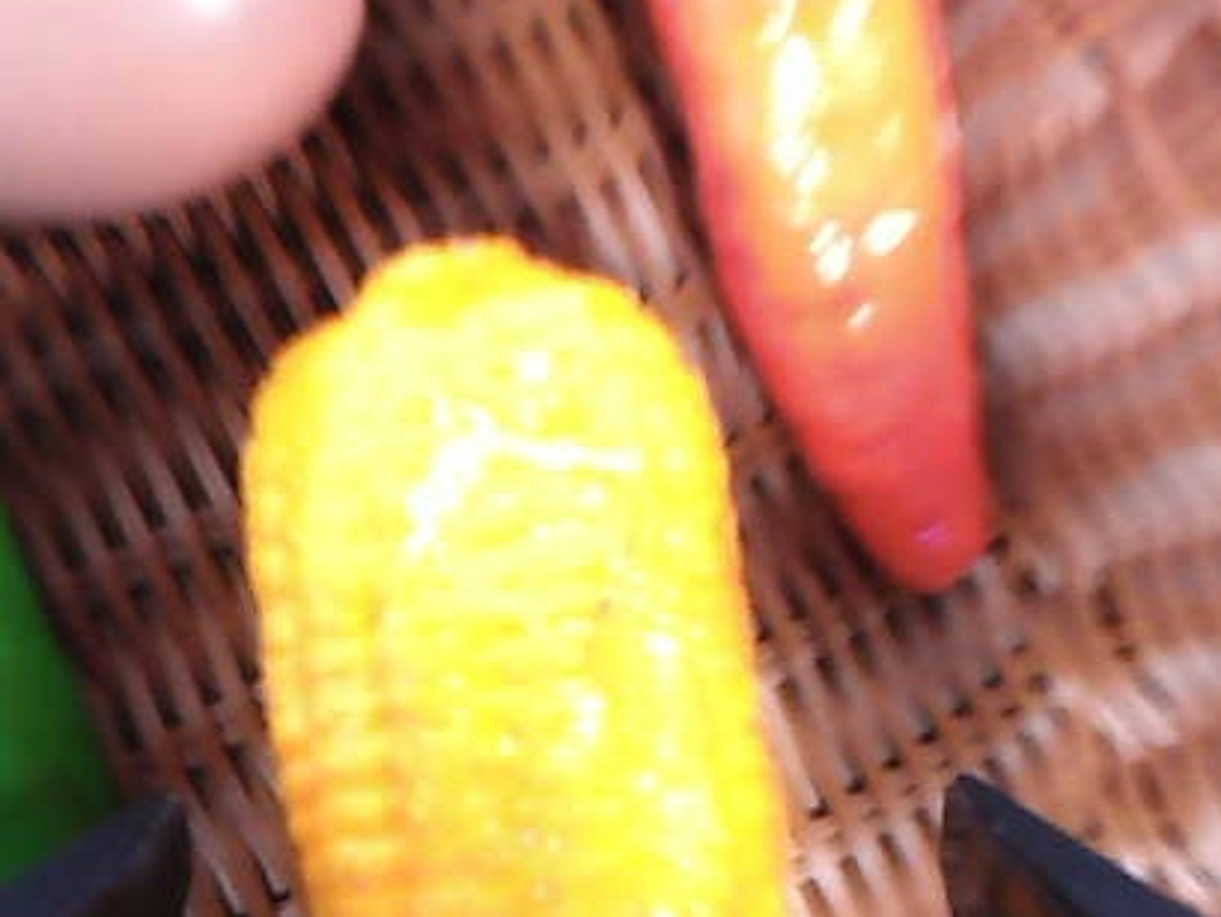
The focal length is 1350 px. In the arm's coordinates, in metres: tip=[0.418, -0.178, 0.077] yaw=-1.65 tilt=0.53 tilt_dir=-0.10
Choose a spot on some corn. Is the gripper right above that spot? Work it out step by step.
Corn: pixel (519, 766)
Where the gripper would land: (581, 820)
Gap right in the picture ≈ -0.005 m
Gap up in the picture ≈ 0.005 m
Picture right, in the arm's axes = (cos(yaw), sin(yaw)) = (cos(-1.65), sin(-1.65)) = (-0.079, -0.997)
Picture up, in the arm's axes = (-sin(yaw), cos(yaw)) = (0.997, -0.079)
Move = gap right · picture right + gap up · picture up = -0.005 · (-0.079, -0.997) + 0.005 · (0.997, -0.079) = (0.005, 0.005) m
Goal = tip + move = (0.418, -0.178) + (0.005, 0.005) = (0.423, -0.173) m
Length of the move = √(0.005² + 0.005²) = 0.007 m
Lined up (within 0.02 m)? 0.007 < 0.02, so yes
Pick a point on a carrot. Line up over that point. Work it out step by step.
Carrot: pixel (820, 138)
Where the gripper would land: (581, 820)
Gap right in the picture ≈ 0.027 m
Gap up in the picture ≈ 0.068 m
Picture right, in the arm's axes = (cos(yaw), sin(yaw)) = (cos(-1.65), sin(-1.65)) = (-0.079, -0.997)
Picture up, in the arm's axes = (-sin(yaw), cos(yaw)) = (0.997, -0.079)
Move = gap right · picture right + gap up · picture up = 0.027 · (-0.079, -0.997) + 0.068 · (0.997, -0.079) = (0.066, -0.032) m
Goal = tip + move = (0.418, -0.178) + (0.066, -0.032) = (0.484, -0.210) m
Length of the move = √(0.066² + (-0.032)²) = 0.073 m
Already lined up (within 0.02 m)? 0.073 ≥ 0.02, so no
